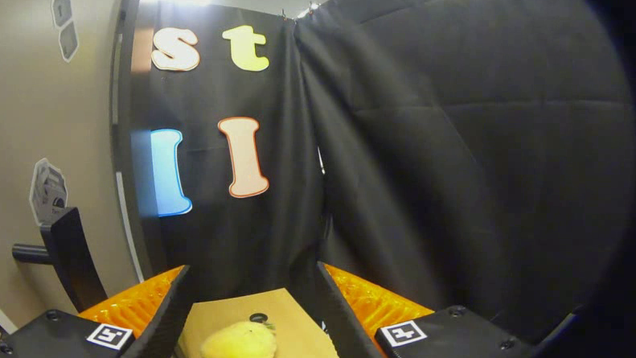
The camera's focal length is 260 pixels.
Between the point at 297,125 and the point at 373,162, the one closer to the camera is the point at 373,162.
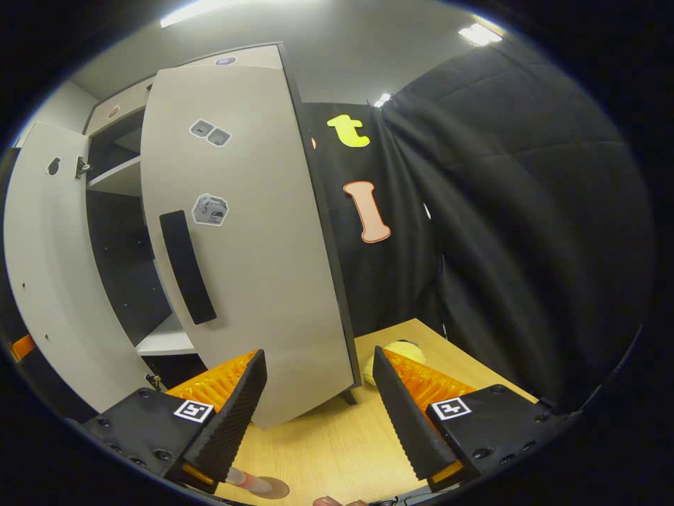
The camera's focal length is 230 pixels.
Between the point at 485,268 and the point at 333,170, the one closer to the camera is the point at 485,268.
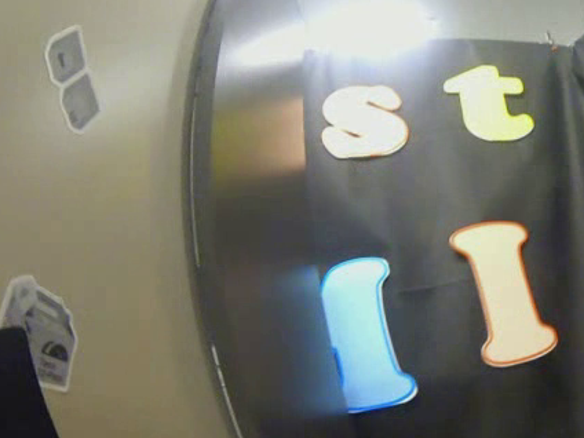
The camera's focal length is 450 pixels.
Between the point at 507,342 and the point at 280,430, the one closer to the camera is the point at 280,430.
